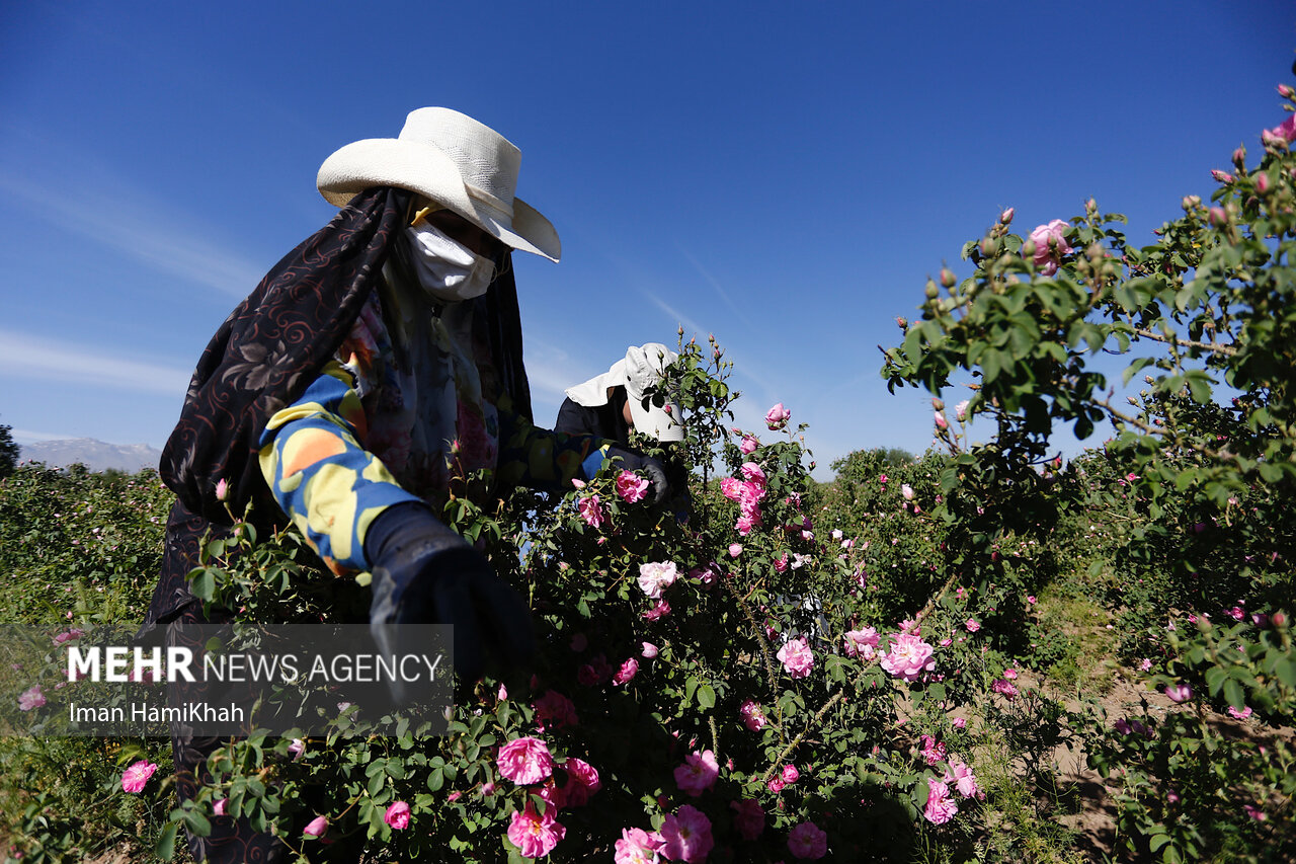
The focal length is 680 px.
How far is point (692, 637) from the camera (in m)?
1.227
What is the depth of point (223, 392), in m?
0.832
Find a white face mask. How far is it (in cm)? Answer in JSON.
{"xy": [448, 264], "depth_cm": 103.9}
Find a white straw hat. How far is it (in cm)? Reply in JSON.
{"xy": [444, 175], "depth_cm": 101.9}
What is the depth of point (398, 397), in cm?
99.3
